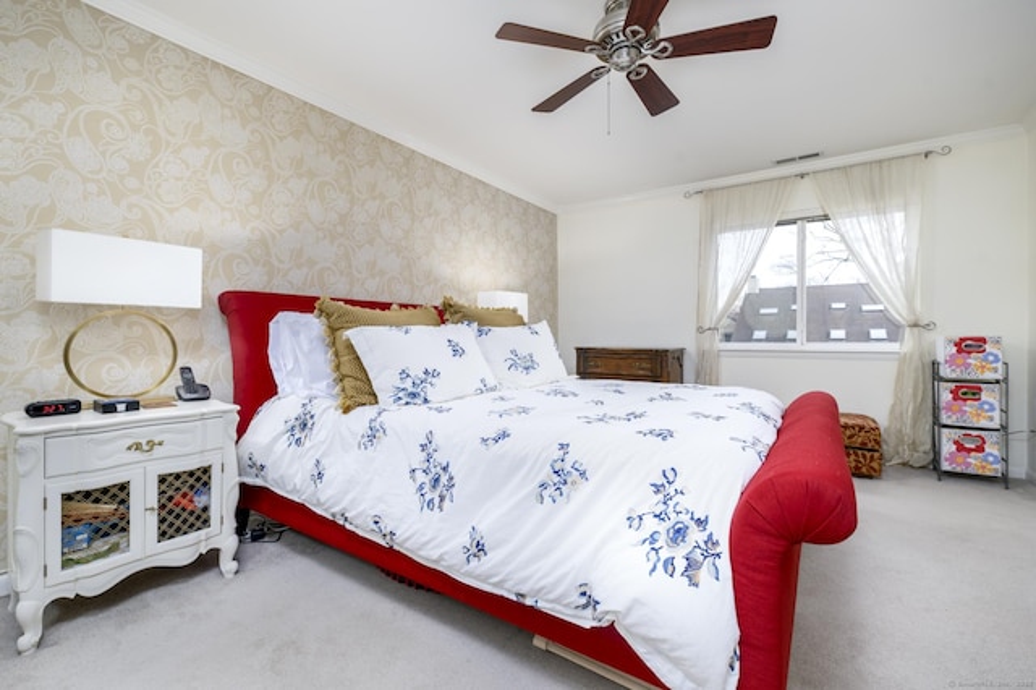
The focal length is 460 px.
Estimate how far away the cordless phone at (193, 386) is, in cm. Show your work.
Edges: (175, 392), (211, 392)
Actual span parallel to the image plane ≈ 16.0 cm
Span in pixels = 211 − 175 = 36 px
Depth = focal length × actual span / span in pixels = 460 × 16.0 / 36 = 204.4 cm
